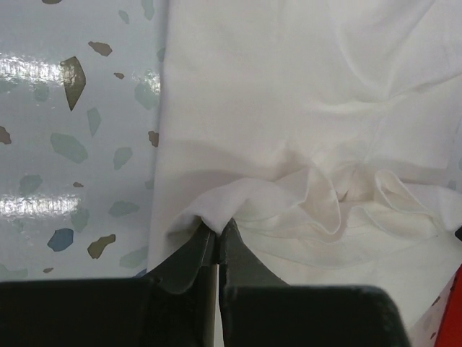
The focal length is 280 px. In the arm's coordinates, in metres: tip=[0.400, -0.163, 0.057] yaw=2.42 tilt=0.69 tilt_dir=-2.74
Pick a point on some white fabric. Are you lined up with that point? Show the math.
White fabric: at (304, 108)
Where the gripper would land if lowered straight down: (202, 200)
Offset right in the image ~ 0.074 m
Offset up in the image ~ 0.060 m
Image right, in the arm's axes = (cos(yaw), sin(yaw)) = (cos(2.42), sin(2.42)) = (-0.751, 0.661)
Image up, in the arm's axes = (-sin(yaw), cos(yaw)) = (-0.661, -0.751)
Move = offset right * image right + offset up * image up = 0.074 * (-0.751, 0.661) + 0.060 * (-0.661, -0.751) = (-0.095, 0.004) m
New position = tip + move = (0.400, -0.163) + (-0.095, 0.004) = (0.305, -0.159) m
Distance to move = sqrt((-0.095)**2 + 0.004**2) = 0.095 m
Lined up (within 0.02 m)? 0.095 >= 0.02, so no
